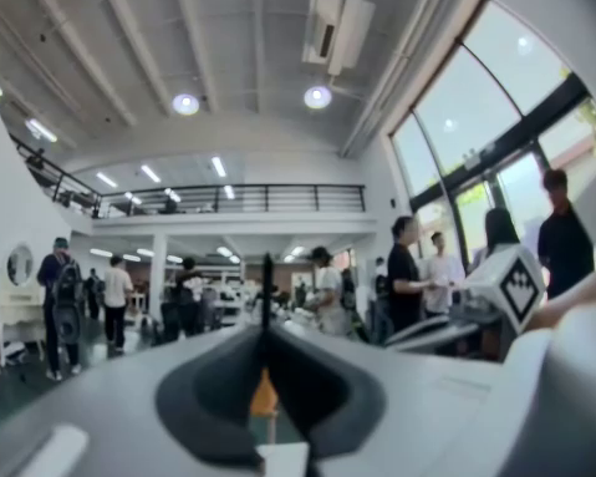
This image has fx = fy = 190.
### farther from camera: the spot at pixel [419, 143] than the spot at pixel [212, 152]? (Y/N)
N.

### What depth does the camera see the spot at pixel [331, 177] at?
About 4.96 meters.

### Find which of the spot at pixel [167, 84] and the spot at pixel [133, 120] lies farther from the camera.
The spot at pixel [133, 120].

### Need depth of the spot at pixel [291, 99] from the camera.
About 4.45 meters.

